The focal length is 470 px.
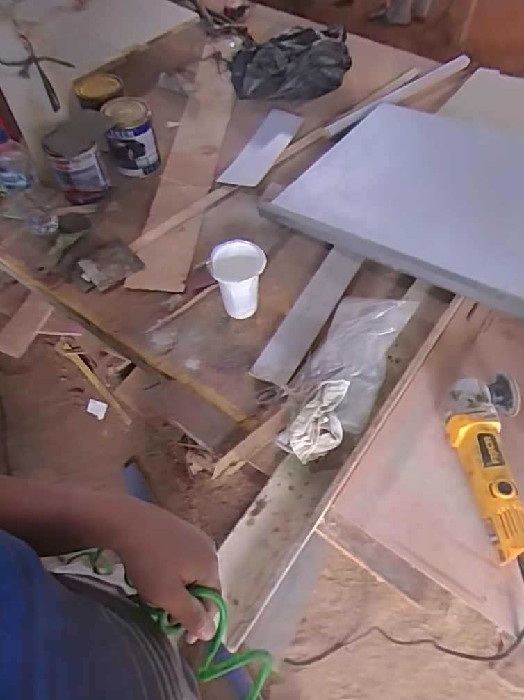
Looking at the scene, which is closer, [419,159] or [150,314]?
[150,314]

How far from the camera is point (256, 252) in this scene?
2.597ft

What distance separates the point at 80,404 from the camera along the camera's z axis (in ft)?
5.415

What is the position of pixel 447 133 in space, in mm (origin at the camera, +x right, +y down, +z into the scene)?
(418, -486, 1061)

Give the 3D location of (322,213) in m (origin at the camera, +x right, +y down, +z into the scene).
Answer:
(0.122, -0.278, 0.961)

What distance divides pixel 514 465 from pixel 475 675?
850 millimetres

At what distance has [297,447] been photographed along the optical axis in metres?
0.697

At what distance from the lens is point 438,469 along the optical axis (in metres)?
0.722

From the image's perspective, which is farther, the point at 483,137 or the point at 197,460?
the point at 197,460

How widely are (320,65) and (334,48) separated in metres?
0.047

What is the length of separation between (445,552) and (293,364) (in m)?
0.360

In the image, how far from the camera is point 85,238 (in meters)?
0.975

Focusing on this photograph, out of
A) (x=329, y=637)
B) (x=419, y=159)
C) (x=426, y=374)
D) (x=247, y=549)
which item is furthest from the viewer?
(x=329, y=637)

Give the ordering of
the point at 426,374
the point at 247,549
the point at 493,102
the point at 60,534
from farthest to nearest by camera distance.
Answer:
the point at 493,102 → the point at 426,374 → the point at 247,549 → the point at 60,534

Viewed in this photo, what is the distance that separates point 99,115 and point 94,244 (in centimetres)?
26.9

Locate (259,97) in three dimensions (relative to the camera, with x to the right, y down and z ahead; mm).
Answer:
(-6, -633, 1187)

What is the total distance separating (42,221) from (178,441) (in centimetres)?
80.3

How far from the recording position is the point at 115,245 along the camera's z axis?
95.4 centimetres

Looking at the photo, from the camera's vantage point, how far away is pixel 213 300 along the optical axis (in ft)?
2.928

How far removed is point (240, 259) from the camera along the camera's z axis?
0.792 m

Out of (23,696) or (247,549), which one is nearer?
(23,696)

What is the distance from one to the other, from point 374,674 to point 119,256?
123.5 cm

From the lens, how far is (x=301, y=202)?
98.0 cm
